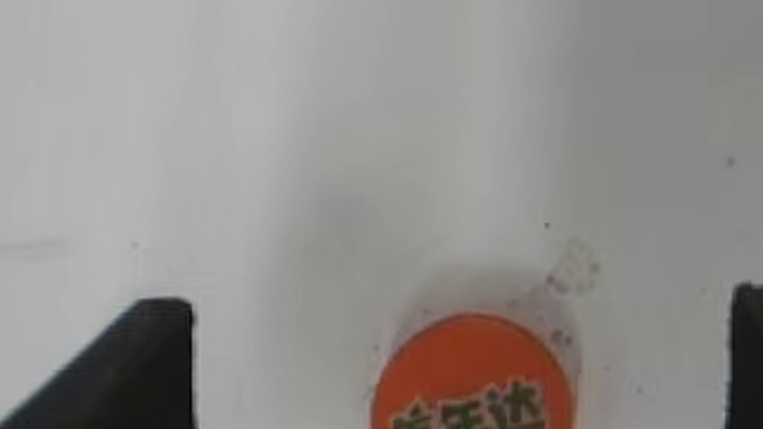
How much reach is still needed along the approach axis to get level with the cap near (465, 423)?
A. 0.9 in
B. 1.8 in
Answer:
A.
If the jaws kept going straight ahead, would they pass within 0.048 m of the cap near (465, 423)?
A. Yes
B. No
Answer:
A.
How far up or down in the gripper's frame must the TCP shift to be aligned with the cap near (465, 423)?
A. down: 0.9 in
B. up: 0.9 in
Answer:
A.
